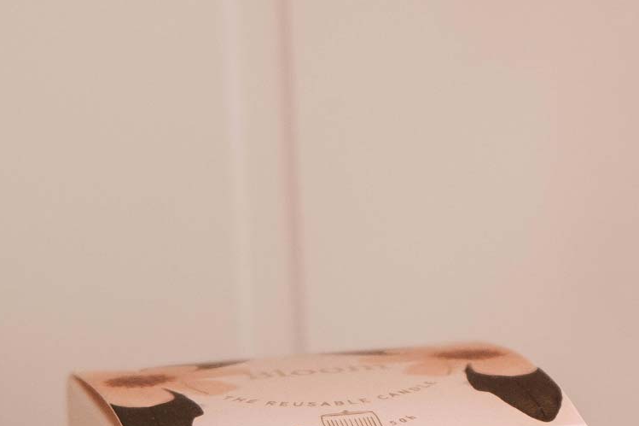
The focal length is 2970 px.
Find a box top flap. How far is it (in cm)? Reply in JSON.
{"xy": [328, 400], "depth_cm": 55.8}
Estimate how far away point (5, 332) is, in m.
0.744
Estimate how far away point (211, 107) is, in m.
0.744
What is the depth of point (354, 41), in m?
0.742
